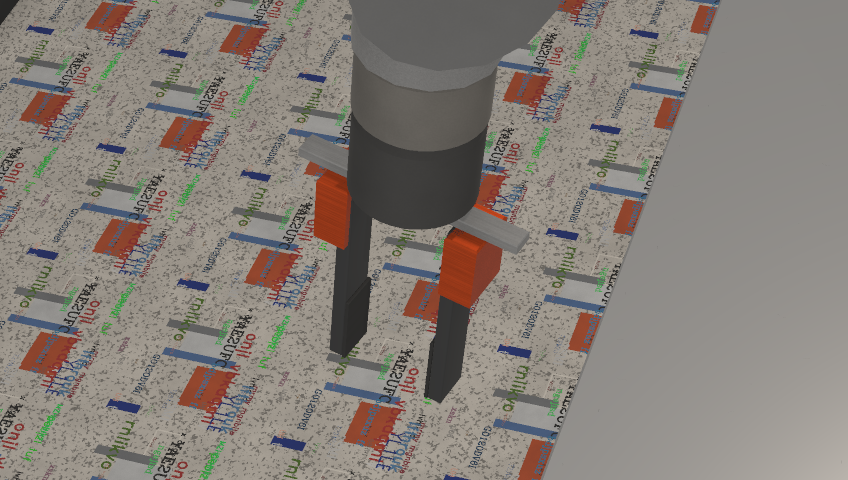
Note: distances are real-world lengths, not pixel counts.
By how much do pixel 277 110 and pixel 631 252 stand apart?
1607 millimetres

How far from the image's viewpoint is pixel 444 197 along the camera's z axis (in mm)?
977

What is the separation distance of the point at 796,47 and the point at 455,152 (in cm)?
76.4

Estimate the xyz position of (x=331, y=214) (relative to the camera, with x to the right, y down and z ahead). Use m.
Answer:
(-0.046, -0.013, 1.032)

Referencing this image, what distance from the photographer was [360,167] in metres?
0.979

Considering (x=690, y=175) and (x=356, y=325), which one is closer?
(x=356, y=325)

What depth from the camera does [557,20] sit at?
3.174 meters

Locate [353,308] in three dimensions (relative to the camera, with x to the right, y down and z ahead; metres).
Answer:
(-0.037, 0.036, 1.084)

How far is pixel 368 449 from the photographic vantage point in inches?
101.48

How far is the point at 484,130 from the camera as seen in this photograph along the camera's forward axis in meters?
0.974

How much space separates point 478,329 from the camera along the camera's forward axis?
8.908 ft

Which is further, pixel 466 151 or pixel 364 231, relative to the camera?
pixel 364 231

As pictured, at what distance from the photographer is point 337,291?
1.073 metres

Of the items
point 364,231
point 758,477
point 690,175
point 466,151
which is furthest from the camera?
point 690,175

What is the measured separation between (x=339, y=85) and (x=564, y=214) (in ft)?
1.435

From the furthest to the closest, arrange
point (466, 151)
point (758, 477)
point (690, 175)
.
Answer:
point (690, 175)
point (758, 477)
point (466, 151)

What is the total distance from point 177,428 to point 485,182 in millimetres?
591

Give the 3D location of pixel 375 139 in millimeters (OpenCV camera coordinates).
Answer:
(-22, -47, 962)

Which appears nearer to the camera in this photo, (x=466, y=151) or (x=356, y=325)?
(x=466, y=151)

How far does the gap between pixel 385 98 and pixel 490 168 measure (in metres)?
2.007

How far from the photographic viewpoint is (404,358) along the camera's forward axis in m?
2.685

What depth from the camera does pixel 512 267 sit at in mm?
2794

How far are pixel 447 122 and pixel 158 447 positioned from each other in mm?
1721
